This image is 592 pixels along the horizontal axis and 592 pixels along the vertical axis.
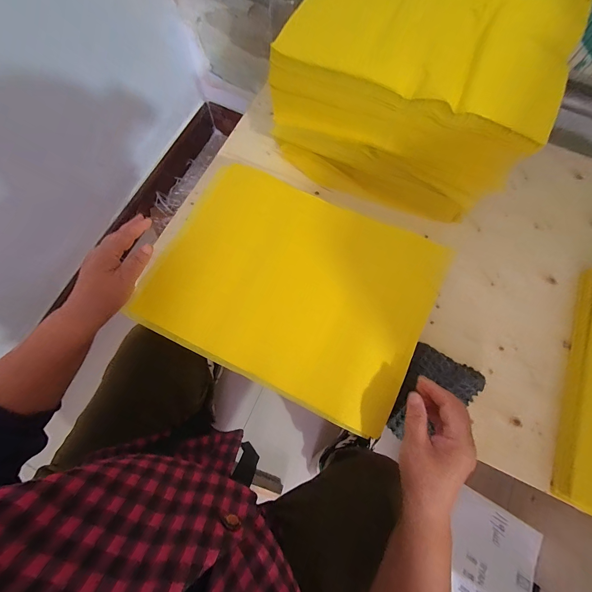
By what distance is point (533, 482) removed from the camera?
0.411 m

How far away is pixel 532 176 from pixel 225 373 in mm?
858

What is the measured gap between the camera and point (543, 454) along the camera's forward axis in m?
0.421

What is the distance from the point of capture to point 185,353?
0.482 meters

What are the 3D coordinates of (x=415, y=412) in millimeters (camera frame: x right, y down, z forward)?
(128, 124, 301)

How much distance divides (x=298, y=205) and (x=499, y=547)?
82.3 centimetres

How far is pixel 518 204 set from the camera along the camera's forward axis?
54.3cm

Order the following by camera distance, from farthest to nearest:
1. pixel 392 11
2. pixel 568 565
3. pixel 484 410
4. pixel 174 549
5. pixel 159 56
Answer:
1. pixel 159 56
2. pixel 568 565
3. pixel 484 410
4. pixel 392 11
5. pixel 174 549

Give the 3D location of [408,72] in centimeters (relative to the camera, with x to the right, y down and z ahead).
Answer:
(14.0, -27.7, 35.1)

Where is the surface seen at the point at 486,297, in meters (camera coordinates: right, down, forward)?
(0.325, 0.003, 0.484)

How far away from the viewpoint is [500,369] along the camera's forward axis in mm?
452

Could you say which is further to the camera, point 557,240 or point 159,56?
point 159,56

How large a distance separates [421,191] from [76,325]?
22.31 inches

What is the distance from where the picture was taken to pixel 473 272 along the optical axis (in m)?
0.497

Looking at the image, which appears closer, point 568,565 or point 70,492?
point 70,492

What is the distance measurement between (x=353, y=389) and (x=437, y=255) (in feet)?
0.740

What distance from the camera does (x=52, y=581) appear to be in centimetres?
15.8

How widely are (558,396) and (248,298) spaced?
49.9 cm

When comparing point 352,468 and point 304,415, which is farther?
point 304,415

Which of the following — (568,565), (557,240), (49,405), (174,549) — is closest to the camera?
(174,549)

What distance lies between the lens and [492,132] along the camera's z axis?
339 mm

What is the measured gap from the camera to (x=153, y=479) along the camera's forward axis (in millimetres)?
242
